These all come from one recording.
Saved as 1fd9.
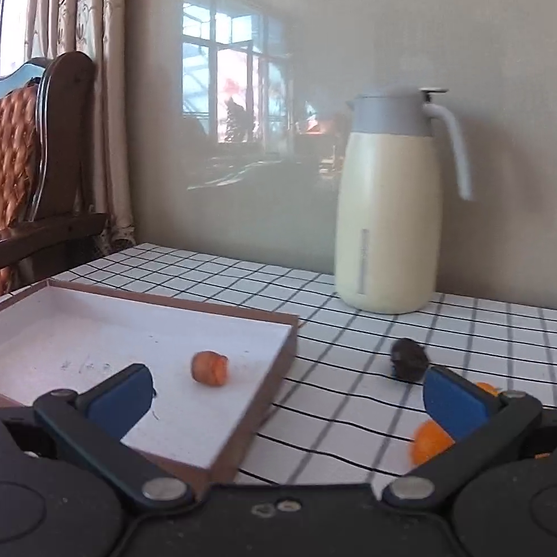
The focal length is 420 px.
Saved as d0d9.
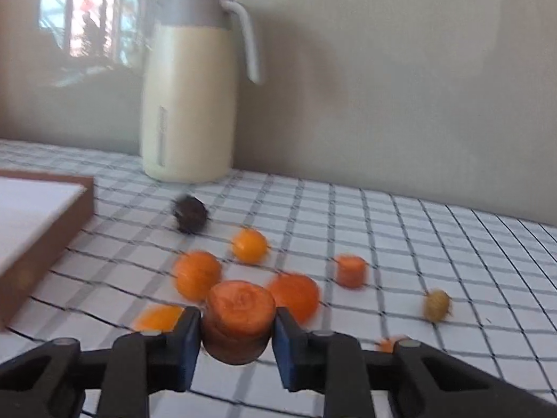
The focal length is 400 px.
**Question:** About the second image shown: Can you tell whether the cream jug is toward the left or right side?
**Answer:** left

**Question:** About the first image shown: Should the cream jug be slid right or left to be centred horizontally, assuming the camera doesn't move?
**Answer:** left

